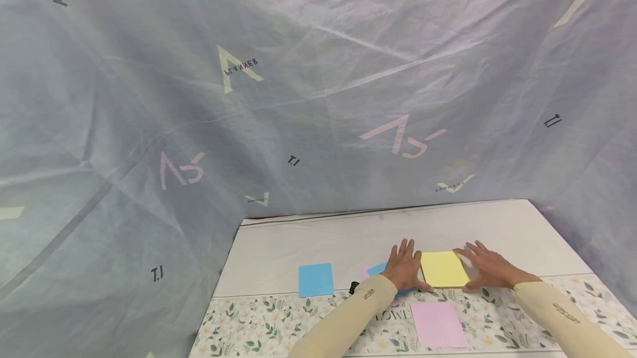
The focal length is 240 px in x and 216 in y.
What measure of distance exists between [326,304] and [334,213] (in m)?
0.339

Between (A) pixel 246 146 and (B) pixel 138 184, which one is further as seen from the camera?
(A) pixel 246 146

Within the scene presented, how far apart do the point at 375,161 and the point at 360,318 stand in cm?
39.0

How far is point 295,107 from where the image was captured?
0.507 meters

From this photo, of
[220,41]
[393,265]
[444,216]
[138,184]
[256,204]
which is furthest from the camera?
[256,204]

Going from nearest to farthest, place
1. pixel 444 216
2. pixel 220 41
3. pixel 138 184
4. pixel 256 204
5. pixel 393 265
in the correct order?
pixel 220 41
pixel 138 184
pixel 393 265
pixel 444 216
pixel 256 204

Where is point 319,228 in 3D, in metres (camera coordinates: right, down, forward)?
(0.006, 0.195, 0.830)

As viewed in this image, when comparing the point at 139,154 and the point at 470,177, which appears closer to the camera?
the point at 139,154

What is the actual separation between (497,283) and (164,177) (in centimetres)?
79.8

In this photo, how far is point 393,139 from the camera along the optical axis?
55.3 centimetres

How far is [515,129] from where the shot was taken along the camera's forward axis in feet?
1.845

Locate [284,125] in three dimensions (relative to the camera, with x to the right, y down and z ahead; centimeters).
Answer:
(-7.9, -14.0, 55.9)

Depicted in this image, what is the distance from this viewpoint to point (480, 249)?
24.35 inches

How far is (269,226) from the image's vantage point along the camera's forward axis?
89.7 cm

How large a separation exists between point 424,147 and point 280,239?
56.7cm

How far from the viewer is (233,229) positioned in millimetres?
876

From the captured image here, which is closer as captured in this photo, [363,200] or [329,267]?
[329,267]

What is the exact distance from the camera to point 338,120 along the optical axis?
51.6 centimetres

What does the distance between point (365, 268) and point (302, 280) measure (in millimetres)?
188

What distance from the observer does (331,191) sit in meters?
0.744

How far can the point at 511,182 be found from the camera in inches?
27.77

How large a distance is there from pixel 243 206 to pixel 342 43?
2.249ft

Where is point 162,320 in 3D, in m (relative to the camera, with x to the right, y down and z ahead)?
(-0.330, 0.335, 0.502)
